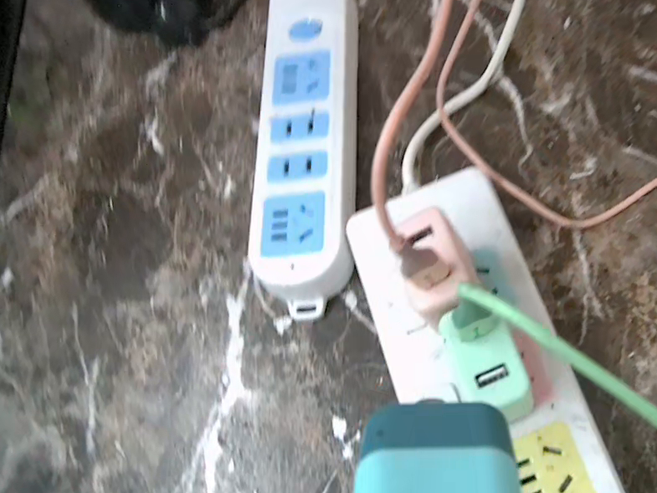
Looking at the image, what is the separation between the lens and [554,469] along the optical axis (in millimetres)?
220

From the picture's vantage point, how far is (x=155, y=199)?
37.6 centimetres

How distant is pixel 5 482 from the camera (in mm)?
331

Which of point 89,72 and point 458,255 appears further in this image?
point 89,72

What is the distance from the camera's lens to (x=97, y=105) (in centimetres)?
42.2

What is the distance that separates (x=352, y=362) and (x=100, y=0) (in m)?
0.289

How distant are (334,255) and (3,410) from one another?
20.5 cm

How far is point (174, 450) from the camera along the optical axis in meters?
0.308

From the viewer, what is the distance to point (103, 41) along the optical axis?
1.460 ft

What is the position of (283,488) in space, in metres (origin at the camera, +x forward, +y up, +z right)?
(0.283, -0.112, -0.020)

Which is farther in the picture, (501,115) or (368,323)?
(501,115)

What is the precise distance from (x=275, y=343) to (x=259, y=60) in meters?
0.184

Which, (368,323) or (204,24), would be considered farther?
(204,24)

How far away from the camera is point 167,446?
0.310m

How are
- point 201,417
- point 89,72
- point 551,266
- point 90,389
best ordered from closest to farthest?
point 551,266 → point 201,417 → point 90,389 → point 89,72

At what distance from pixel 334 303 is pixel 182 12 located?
0.734ft

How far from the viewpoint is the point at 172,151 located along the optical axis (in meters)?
0.386

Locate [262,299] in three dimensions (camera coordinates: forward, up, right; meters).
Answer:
(0.327, -0.028, -0.033)

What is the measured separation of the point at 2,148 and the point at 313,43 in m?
0.226

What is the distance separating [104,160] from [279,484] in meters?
0.230

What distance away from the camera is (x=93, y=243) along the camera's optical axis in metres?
0.377

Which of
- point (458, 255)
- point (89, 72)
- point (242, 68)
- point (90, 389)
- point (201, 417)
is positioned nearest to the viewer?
point (458, 255)

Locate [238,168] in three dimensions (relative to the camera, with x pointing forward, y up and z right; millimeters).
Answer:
(367, 44, -51)
